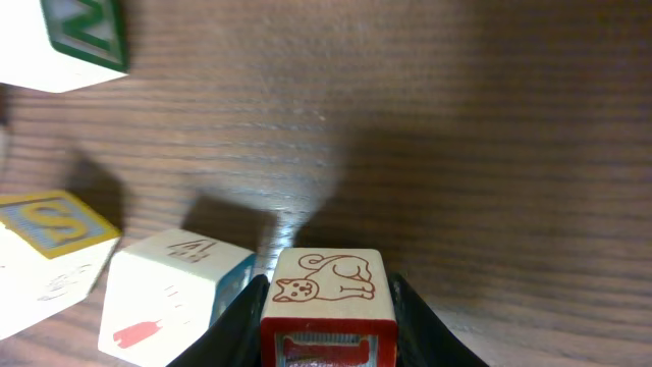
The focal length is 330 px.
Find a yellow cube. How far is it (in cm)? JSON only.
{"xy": [57, 239], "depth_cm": 10.2}
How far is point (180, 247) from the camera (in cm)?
10.0
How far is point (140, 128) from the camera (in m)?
0.116
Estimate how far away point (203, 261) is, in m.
0.095
